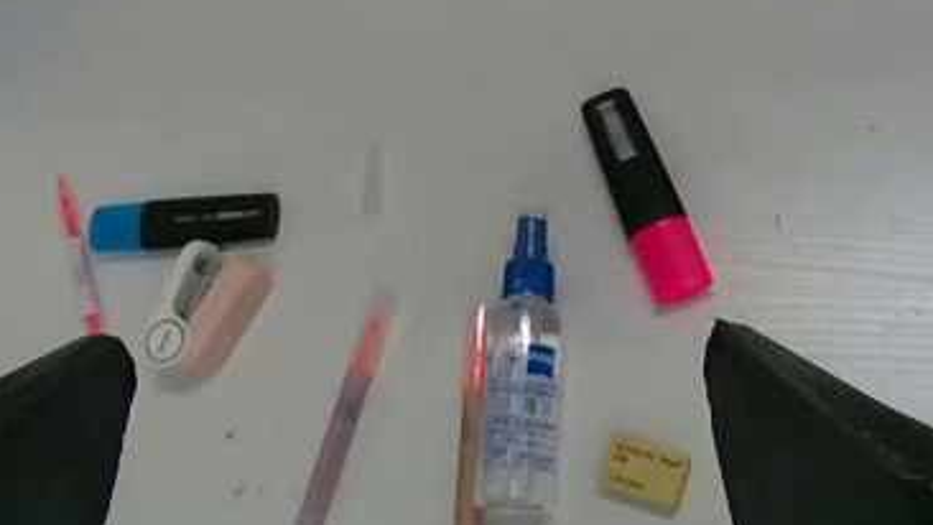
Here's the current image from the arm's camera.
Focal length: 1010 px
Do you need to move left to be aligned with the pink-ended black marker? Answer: no
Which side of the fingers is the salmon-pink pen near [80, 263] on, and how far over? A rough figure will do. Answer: 8 inches left.
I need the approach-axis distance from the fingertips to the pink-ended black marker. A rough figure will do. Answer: I'd say 7 inches.
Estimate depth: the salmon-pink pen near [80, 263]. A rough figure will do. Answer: The depth is 21 inches.
